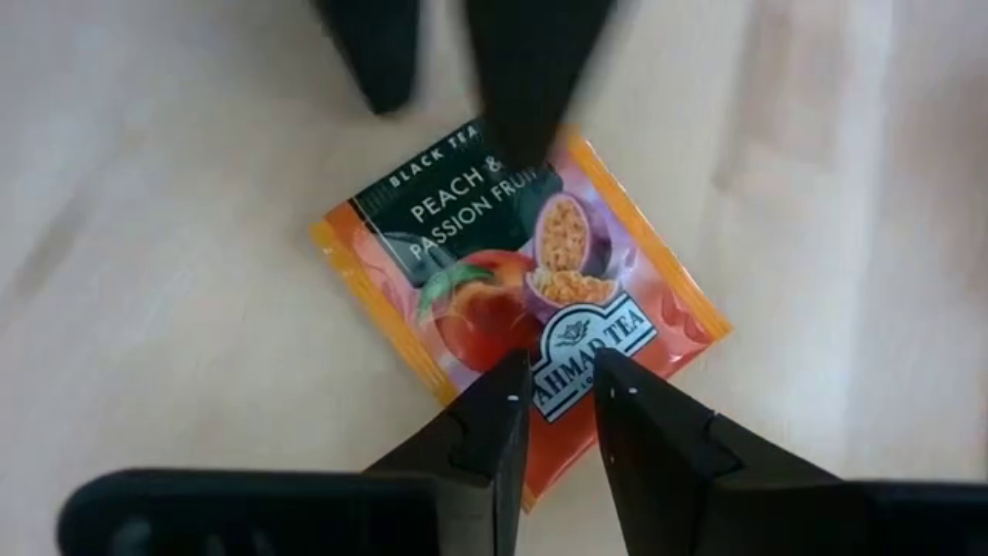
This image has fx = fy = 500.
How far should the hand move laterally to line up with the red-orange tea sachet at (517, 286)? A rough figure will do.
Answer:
Left: 6 mm
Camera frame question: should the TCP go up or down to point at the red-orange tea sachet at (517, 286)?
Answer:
Up
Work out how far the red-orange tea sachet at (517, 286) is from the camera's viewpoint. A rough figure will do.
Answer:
Around 106 mm
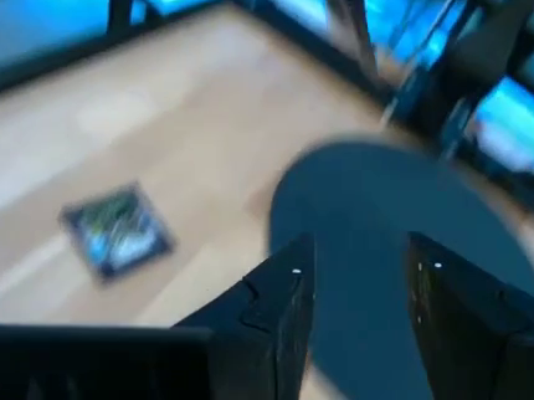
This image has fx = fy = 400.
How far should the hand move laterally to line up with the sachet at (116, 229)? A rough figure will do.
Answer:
Left: 179 mm
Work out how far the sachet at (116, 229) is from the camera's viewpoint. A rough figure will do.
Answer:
Around 343 mm
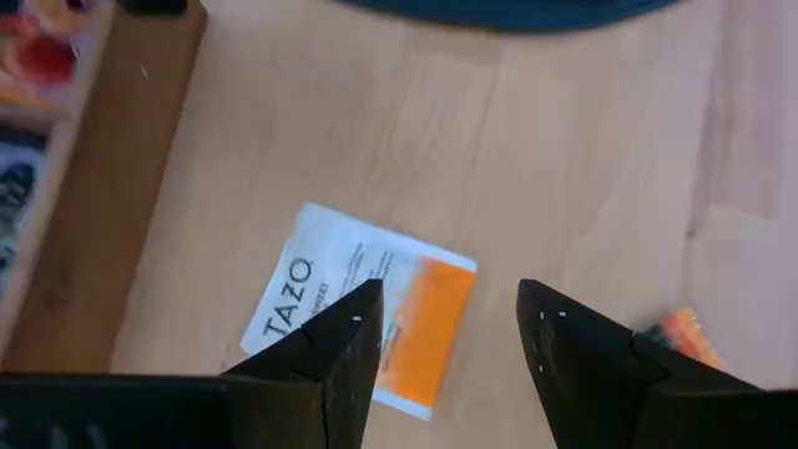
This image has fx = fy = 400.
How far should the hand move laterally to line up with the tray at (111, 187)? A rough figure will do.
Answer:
Left: 126 mm
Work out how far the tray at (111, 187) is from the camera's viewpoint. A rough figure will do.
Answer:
Around 159 mm
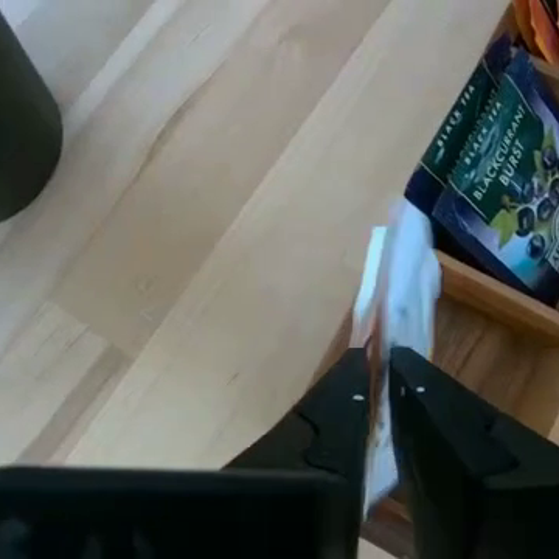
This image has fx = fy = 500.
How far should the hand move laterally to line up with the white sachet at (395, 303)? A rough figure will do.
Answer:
Right: 7 mm
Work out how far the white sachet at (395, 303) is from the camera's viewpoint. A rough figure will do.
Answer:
Around 114 mm
